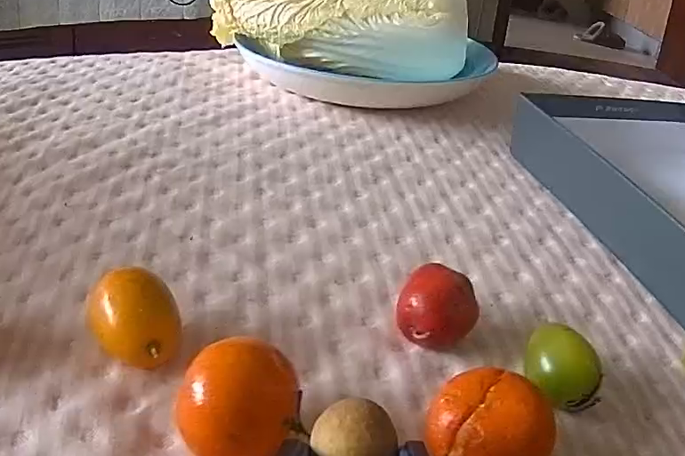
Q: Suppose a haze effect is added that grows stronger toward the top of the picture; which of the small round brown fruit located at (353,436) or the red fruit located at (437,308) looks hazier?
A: the red fruit
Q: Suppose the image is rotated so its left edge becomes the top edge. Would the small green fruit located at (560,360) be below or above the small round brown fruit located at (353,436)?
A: below
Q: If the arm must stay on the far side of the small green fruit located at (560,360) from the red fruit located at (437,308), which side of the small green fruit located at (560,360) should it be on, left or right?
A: right
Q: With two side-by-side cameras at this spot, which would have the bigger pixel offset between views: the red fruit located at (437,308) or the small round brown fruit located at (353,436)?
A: the small round brown fruit
